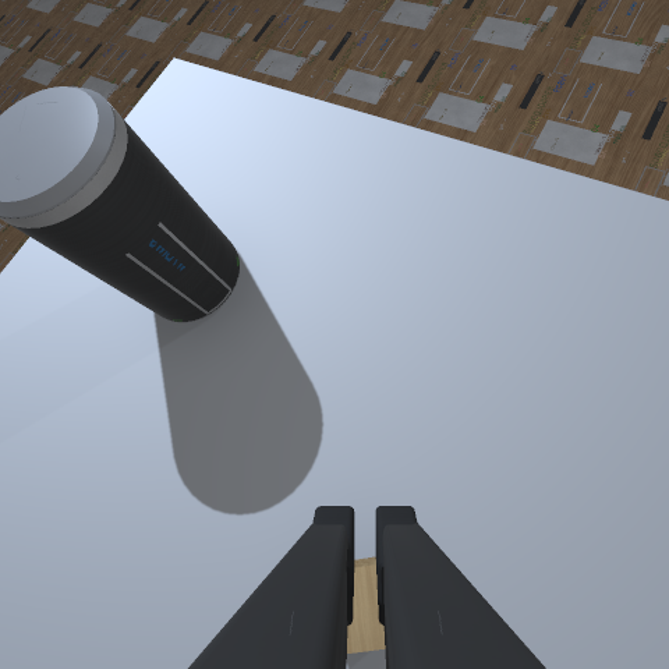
**Per the end effector's camera, does it need to go up or down to point at the can?
(a) down
(b) up**
(b) up

**How much farther forward along the tool axis is the can than the fingertips?
(a) 9.1 cm
(b) 4.3 cm**
(a) 9.1 cm

**teleop check: sideways distance from claw to the can?
(a) left 10.6 cm
(b) right 10.6 cm**
(a) left 10.6 cm

**How far away along the pointing direction is the spot at (215, 400) from the gripper fingertips?
(a) 22.8 cm
(b) 15.8 cm**
(b) 15.8 cm

**Is the spot at (319, 421) on the gripper's line, within 2 cm?
(a) No
(b) Yes**
(a) No

**Is the gripper to the left of the spot at (215, 400) in the image?
(a) Yes
(b) No**
(b) No

